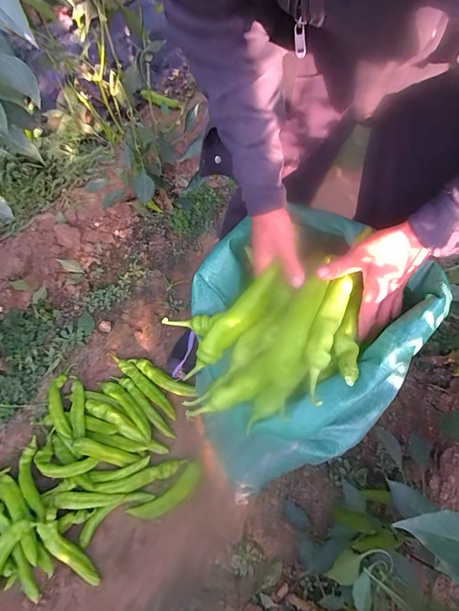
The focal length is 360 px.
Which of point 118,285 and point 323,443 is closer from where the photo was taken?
point 323,443

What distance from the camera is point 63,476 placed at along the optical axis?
0.921 metres

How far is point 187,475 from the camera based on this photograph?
3.086 ft

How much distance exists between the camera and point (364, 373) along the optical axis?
449 mm

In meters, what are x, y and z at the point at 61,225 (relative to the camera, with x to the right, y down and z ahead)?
(-0.525, -0.252, 1.203)

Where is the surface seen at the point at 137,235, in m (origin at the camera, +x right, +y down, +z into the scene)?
(-0.301, -0.232, 1.245)

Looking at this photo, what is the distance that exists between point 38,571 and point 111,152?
1.344m

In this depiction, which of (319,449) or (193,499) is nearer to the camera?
(319,449)

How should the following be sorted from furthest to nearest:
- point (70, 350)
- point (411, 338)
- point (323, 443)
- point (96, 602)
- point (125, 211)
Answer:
point (125, 211), point (70, 350), point (96, 602), point (323, 443), point (411, 338)

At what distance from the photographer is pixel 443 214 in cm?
39.2

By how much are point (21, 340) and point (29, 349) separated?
33 millimetres

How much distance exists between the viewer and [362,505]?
2.387 ft

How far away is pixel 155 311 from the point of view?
46.10 inches

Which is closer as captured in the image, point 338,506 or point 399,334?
point 399,334

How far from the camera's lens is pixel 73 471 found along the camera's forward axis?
929 mm

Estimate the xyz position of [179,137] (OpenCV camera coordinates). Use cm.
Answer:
(-16.9, -58.9, 129.6)

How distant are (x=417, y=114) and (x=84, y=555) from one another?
110.8 centimetres

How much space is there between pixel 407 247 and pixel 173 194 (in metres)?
1.015

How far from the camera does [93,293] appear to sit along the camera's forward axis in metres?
1.164

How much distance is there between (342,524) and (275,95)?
2.532 feet

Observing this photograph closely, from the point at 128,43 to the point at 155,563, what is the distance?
192.4 cm

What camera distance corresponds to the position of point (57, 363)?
107.3cm

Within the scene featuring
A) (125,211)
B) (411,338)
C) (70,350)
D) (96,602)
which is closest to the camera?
(411,338)
